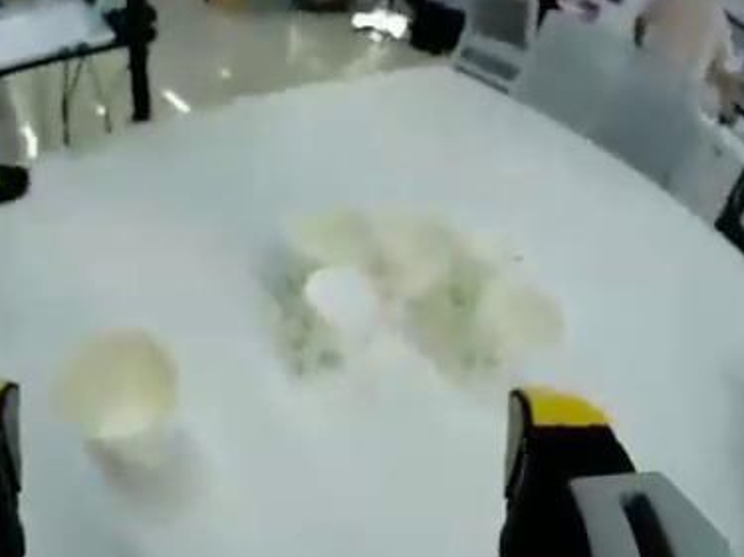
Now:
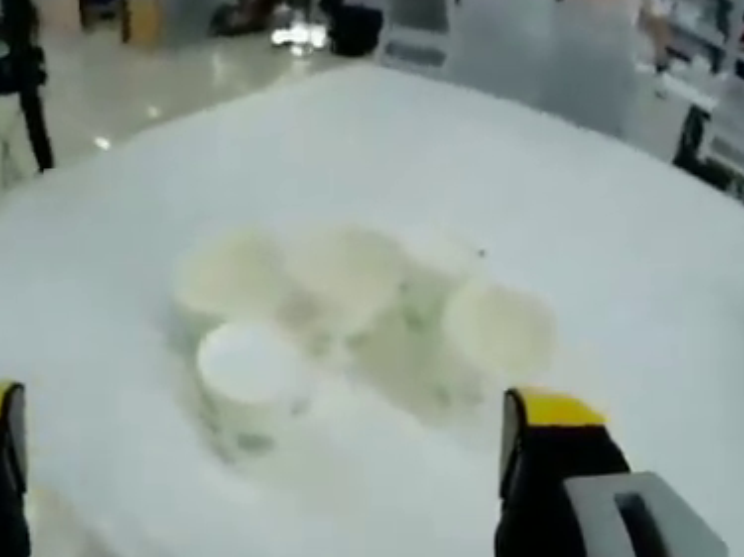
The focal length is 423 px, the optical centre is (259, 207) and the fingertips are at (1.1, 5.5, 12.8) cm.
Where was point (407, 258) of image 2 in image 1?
[460, 248]
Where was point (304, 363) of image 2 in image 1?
[380, 305]
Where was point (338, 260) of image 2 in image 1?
[408, 239]
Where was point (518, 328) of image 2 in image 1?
[539, 320]
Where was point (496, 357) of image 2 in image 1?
[516, 334]
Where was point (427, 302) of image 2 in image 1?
[469, 284]
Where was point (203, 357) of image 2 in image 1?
[311, 290]
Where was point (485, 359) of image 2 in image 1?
[508, 337]
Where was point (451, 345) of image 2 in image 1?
[483, 320]
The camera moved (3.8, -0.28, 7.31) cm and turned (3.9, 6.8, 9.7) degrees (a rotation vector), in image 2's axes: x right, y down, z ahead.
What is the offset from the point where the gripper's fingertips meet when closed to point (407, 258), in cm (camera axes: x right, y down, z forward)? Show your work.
In image 1: (460, 248)
Lens distortion: too large to triangulate
Depth ≈ 25.0 cm
Right of the camera ≈ 9.2 cm
Down from the camera ≈ 3.2 cm
From the fingertips = (right, down, depth) - fingertips = (9.2, 3.2, 25.0) - (1.1, 5.5, 12.8) = (8.1, -2.3, 12.2) cm
Between the fingers? no
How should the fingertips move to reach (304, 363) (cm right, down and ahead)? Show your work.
In image 1: (380, 305)
Lens distortion: too large to triangulate
Depth ≈ 19.6 cm
Right of the camera ≈ 2.2 cm
Down from the camera ≈ 7.6 cm
From the fingertips = (right, down, depth) - fingertips = (2.2, 7.6, 19.6) - (1.1, 5.5, 12.8) = (1.1, 2.1, 6.8) cm
Between the fingers? no
